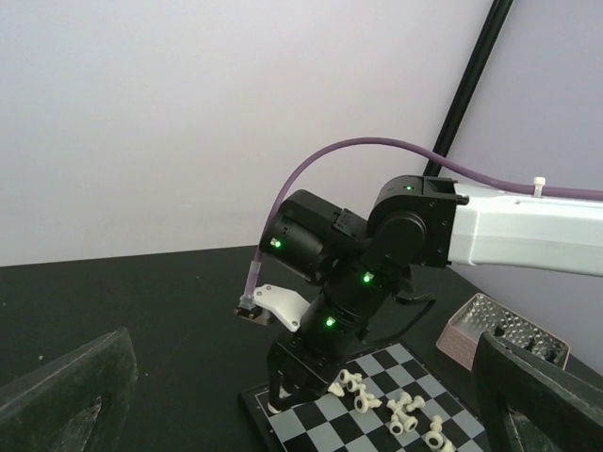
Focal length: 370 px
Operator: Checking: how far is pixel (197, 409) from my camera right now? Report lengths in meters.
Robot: 0.418 m
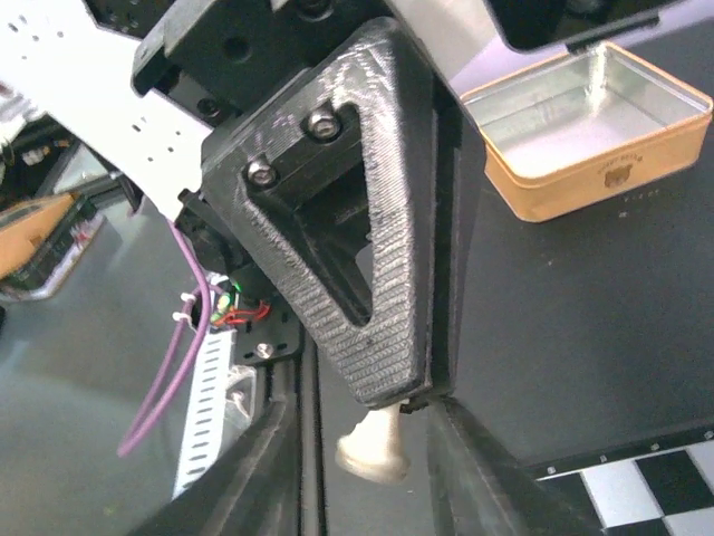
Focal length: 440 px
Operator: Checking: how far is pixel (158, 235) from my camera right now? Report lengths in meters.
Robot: 0.634 m
